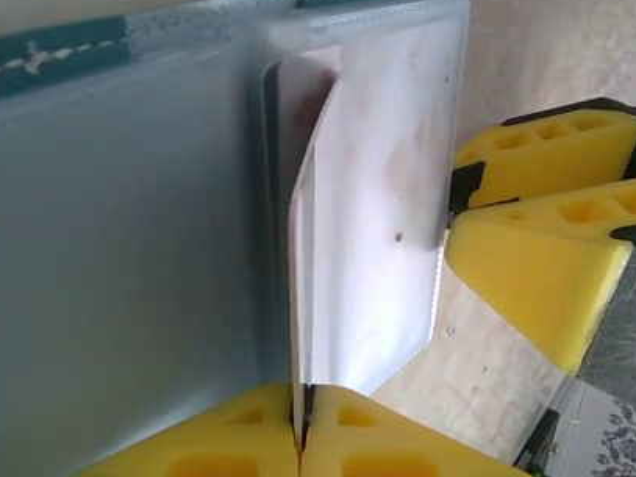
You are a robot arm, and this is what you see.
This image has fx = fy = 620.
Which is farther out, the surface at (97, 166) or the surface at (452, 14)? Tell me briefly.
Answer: The surface at (452, 14) is more distant.
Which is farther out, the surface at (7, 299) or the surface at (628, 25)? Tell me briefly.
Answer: The surface at (628, 25) is more distant.
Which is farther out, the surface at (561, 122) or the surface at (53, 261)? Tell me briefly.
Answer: The surface at (561, 122) is more distant.
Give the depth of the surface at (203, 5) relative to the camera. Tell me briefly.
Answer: Looks like 0.093 m.
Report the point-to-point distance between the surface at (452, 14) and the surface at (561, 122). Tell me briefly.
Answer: I'd say 0.070 m.
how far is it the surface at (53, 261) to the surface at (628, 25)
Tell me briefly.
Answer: About 0.398 m, straight-line.
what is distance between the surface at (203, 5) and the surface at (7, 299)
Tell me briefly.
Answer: approx 0.052 m
